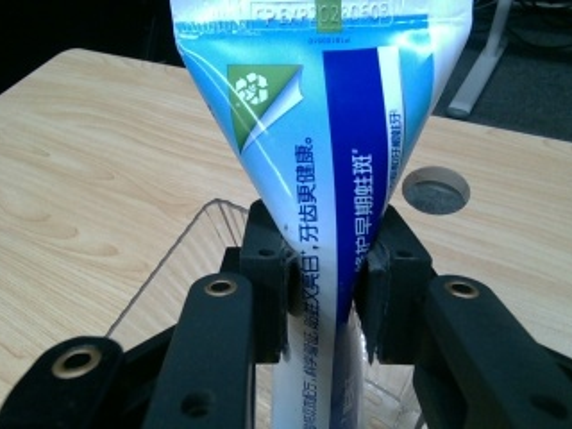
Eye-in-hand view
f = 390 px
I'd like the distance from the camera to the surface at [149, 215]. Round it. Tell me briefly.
Depth: 33 cm.
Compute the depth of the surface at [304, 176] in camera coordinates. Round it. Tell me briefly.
Close to 7 cm.
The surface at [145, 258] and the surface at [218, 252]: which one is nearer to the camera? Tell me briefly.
The surface at [218, 252] is nearer the lens.
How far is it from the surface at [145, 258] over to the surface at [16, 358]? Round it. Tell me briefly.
Estimated: 11 cm.
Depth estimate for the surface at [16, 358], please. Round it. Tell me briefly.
I'd estimate 27 cm.
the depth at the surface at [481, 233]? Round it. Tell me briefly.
It's about 27 cm away.
